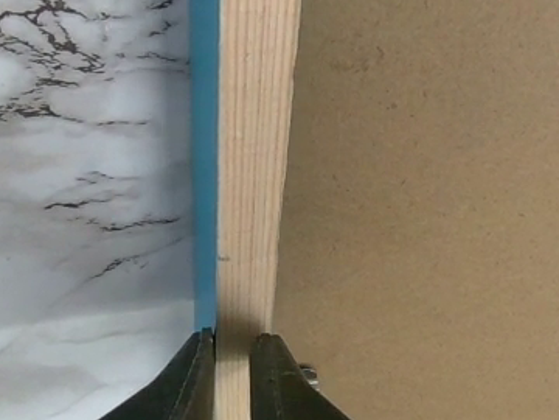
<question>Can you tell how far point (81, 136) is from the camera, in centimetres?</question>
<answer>The camera is 12.4 centimetres from point (81, 136).</answer>
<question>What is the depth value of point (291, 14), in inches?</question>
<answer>It's about 4.8 inches away.</answer>
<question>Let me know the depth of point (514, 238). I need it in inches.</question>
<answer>Point (514, 238) sits about 7.0 inches away.</answer>
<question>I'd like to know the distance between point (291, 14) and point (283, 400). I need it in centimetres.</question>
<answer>My estimate is 7.2 centimetres.</answer>
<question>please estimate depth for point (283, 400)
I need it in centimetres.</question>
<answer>That's 9.6 centimetres.</answer>
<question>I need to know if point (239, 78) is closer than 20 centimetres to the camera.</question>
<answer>Yes</answer>
